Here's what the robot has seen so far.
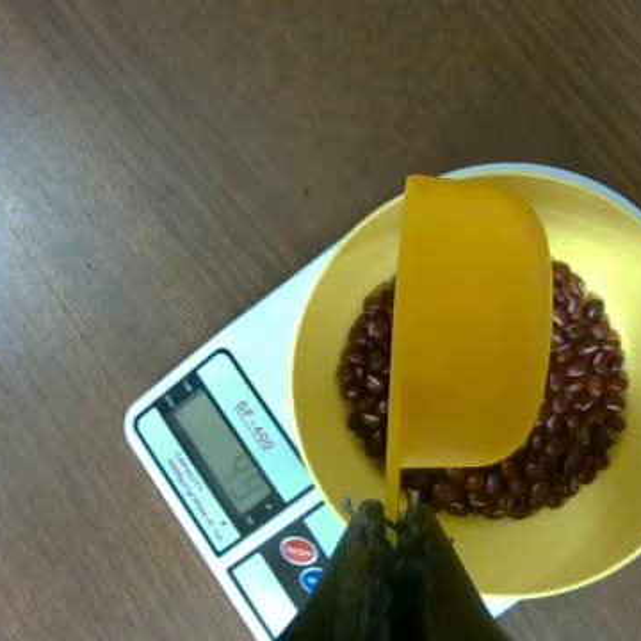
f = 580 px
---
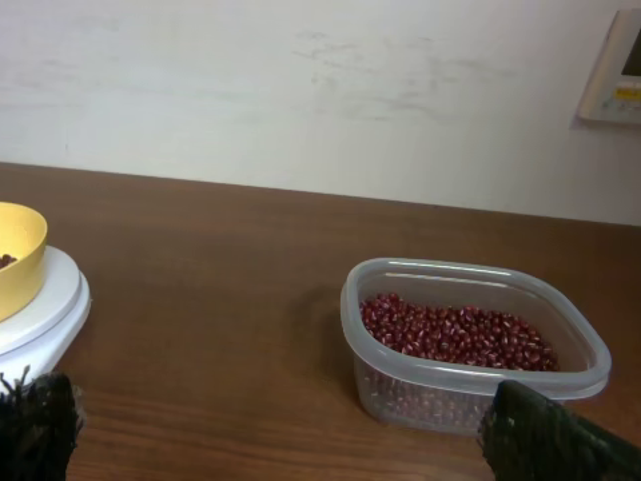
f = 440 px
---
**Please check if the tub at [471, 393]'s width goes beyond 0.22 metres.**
nope

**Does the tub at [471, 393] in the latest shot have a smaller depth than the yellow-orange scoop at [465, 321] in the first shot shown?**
nope

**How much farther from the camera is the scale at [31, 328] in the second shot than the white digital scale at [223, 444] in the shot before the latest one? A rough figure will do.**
0.06 metres

